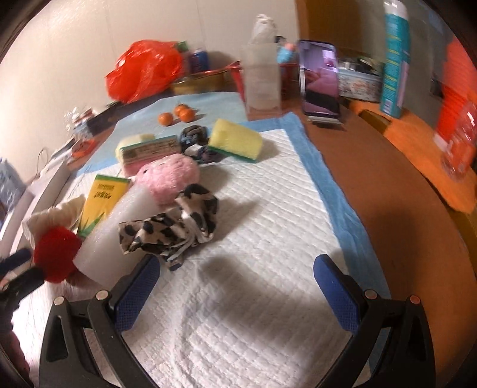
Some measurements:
length (the yellow sponge at pixel 232,139): 0.060 m
closer: the patterned cloth at pixel 189,224 or the propped phone at pixel 318,64: The patterned cloth
the pink plush at pixel 167,175 distance from viewpoint: 0.162 m
the propped phone at pixel 318,64–the patterned cloth at pixel 189,224 distance: 0.344 m
